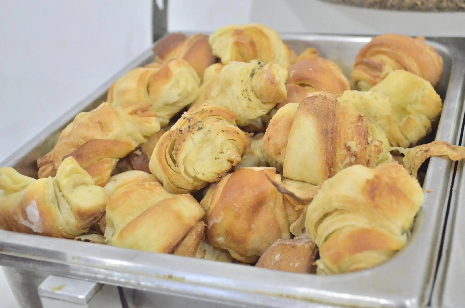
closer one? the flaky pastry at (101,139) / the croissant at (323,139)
the croissant
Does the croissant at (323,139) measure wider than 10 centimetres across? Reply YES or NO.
NO
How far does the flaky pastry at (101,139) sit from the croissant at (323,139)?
17.0 centimetres
